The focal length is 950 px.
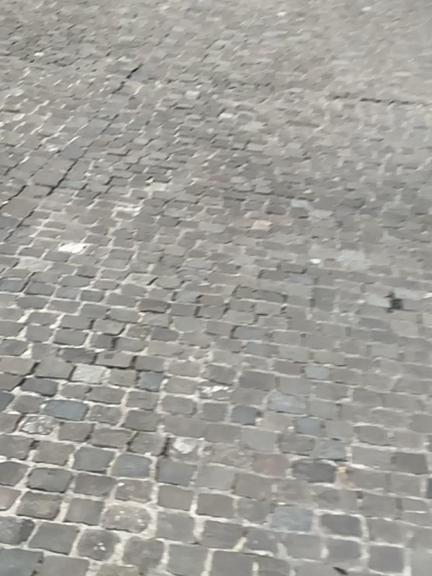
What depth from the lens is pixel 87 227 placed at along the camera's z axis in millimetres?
3768

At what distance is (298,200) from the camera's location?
4252 mm

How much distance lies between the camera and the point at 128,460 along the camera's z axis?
93.9 inches

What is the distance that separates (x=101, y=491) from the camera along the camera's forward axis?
2254 millimetres

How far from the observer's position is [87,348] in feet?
9.46

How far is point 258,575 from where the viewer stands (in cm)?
205

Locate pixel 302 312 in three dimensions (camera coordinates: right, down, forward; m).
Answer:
(0.30, 0.08, 3.27)

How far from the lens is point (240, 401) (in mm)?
2698

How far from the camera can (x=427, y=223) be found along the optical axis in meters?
4.18

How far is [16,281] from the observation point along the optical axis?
3.26 m

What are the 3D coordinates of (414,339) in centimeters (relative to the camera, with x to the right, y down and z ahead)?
(66, 17, 316)

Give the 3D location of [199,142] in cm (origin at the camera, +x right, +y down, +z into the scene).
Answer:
(-8, -75, 482)
